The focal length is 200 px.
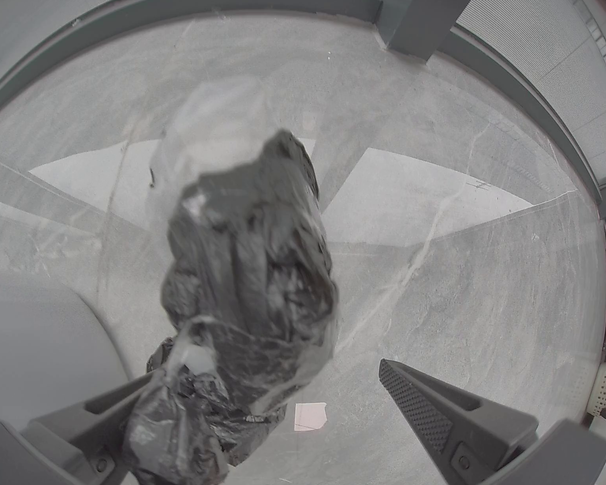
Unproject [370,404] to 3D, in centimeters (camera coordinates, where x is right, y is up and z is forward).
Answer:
(7.1, -15.4, 16.0)

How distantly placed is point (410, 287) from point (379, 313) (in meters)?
0.042

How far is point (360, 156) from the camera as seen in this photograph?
19.9 centimetres

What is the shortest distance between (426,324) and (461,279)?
6.5cm

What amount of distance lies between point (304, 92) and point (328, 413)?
13.01 inches

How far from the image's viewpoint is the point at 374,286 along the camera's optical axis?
0.600ft

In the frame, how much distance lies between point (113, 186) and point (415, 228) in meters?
0.313

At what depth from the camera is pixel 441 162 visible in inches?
8.27

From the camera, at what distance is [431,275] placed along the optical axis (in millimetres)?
192

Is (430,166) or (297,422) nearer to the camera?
(297,422)

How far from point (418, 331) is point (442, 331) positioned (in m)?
0.031

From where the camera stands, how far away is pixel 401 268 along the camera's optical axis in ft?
0.621

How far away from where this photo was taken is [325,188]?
187 millimetres

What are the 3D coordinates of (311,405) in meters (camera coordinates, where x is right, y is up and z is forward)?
(0.012, -0.150, 0.156)

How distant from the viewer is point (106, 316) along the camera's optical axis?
136 millimetres

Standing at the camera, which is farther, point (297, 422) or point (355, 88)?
point (355, 88)

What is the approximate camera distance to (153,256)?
0.155 meters

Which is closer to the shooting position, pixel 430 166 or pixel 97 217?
pixel 97 217

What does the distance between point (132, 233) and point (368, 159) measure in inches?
9.58

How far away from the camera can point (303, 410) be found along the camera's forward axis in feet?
0.505

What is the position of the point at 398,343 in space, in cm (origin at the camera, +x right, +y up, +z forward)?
(9.4, -9.4, 17.6)
